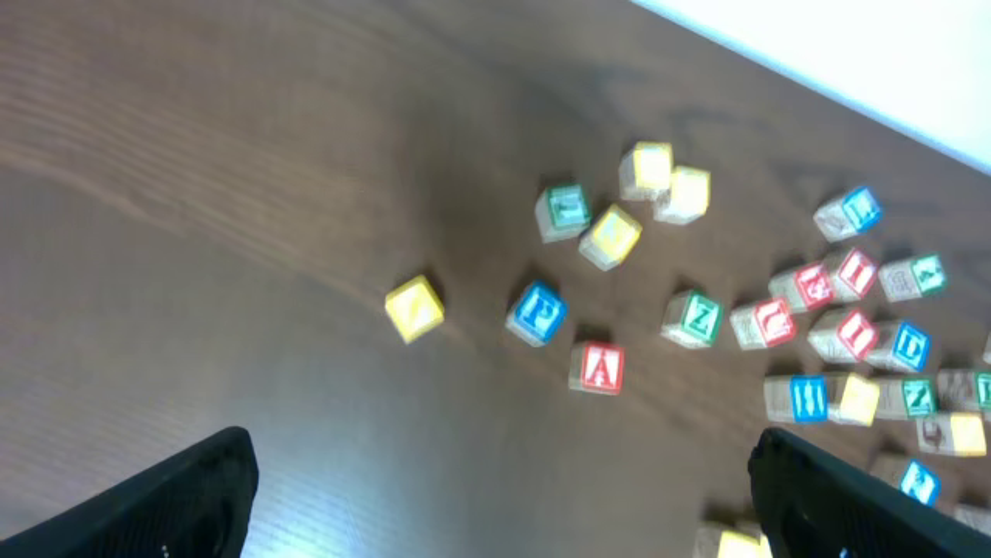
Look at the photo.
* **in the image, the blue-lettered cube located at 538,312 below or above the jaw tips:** Above.
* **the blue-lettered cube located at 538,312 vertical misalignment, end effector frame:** Down by 0.10 meters.
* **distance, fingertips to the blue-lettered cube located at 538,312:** 0.26 meters.
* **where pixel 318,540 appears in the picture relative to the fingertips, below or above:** Below.
